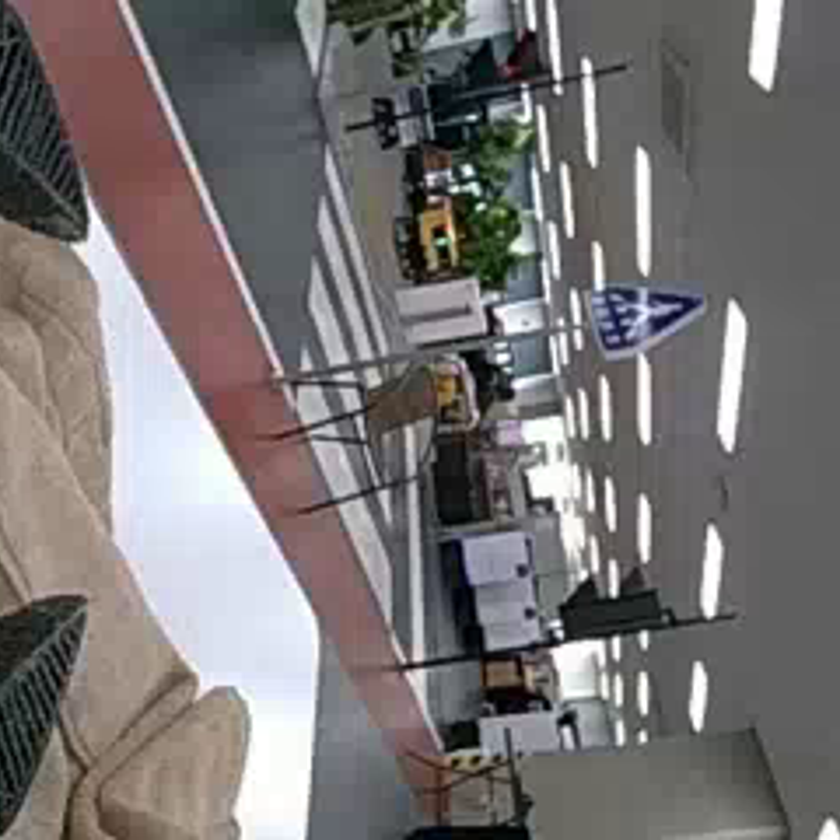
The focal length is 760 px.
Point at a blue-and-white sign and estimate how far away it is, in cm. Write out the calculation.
Location: (649, 320)
Opposite edges: (593, 322), (687, 322)
Size in the image = 687 - 593 = 94 px
Real size: about 40.0 cm
Distance = focal length * real size / size in the image = 760 * 40.0 / 94 = 323.4 cm
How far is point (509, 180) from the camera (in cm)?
849.2
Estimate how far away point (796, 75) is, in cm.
358.9
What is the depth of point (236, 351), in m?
3.246
